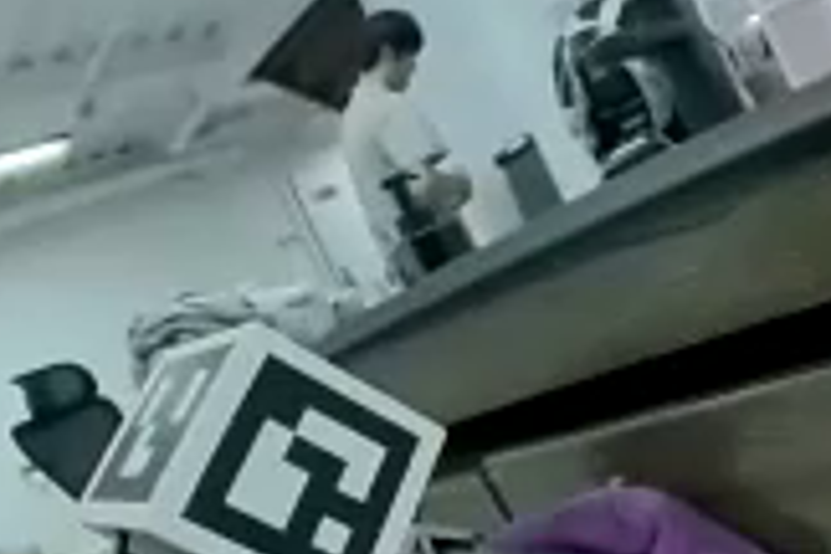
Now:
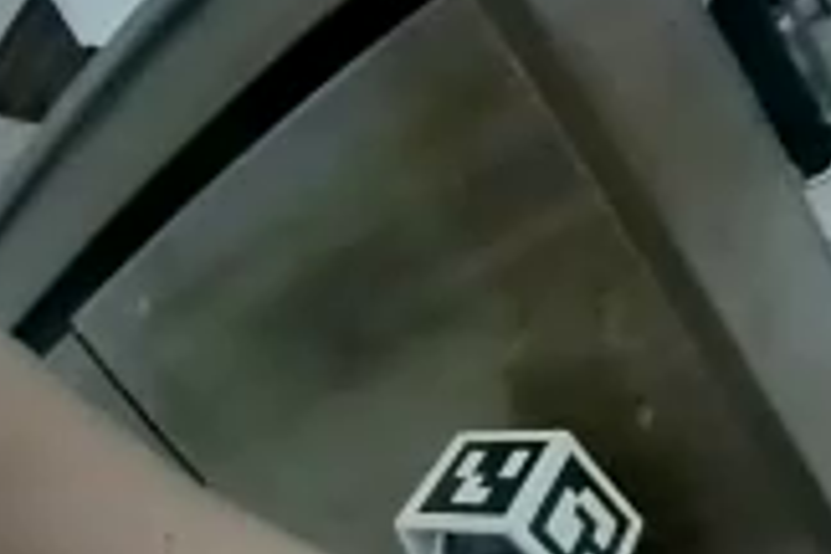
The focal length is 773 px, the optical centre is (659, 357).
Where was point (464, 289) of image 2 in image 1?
out of view
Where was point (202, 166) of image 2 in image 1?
[814, 350]
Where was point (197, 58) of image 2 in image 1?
out of view
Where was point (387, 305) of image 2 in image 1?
out of view
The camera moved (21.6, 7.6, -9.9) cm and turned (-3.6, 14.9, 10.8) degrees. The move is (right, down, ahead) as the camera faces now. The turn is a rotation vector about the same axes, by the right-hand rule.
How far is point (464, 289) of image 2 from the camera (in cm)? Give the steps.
In image 1: out of view, so can't triangulate
Estimated depth: about 36.9 cm
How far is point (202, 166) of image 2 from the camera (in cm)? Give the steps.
In image 1: (814, 350)
Lens distortion: too large to triangulate
Estimated depth: about 35.8 cm
